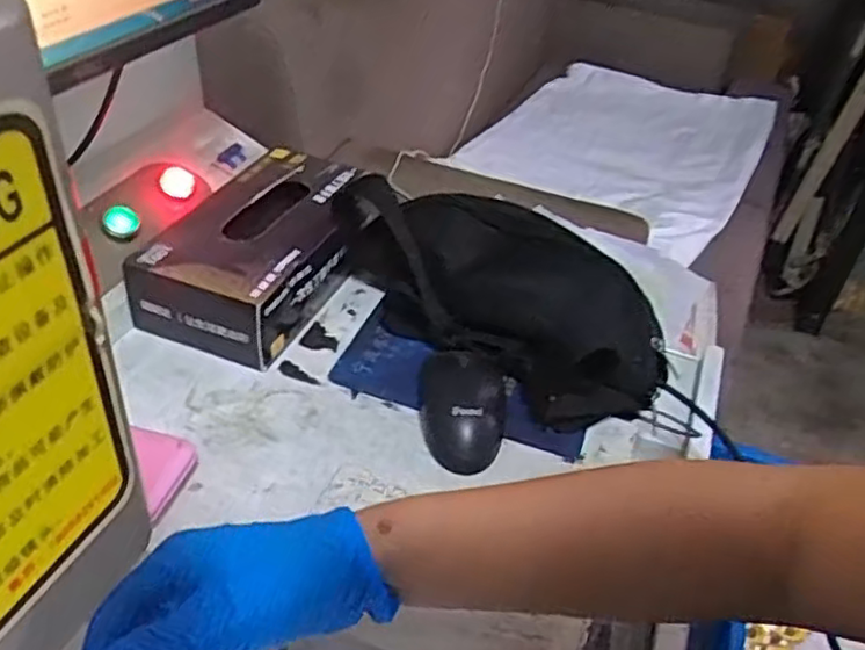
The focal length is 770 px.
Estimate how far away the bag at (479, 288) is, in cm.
62.6
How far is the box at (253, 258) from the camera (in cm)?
66.3
